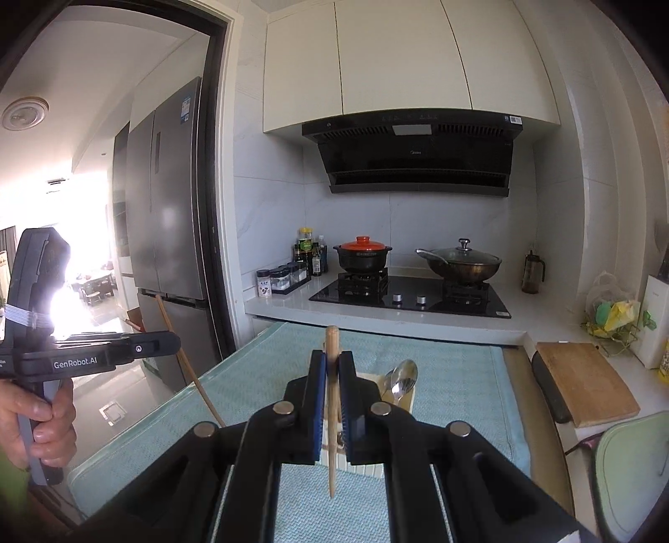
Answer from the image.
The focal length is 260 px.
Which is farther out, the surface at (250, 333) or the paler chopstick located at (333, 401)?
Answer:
The surface at (250, 333)
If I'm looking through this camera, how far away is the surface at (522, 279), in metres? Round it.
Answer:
1.03 metres
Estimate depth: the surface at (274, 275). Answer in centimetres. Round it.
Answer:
104 centimetres
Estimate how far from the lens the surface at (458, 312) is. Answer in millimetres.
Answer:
785 millimetres
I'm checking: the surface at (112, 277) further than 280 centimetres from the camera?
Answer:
Yep
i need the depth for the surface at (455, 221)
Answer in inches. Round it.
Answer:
44 inches
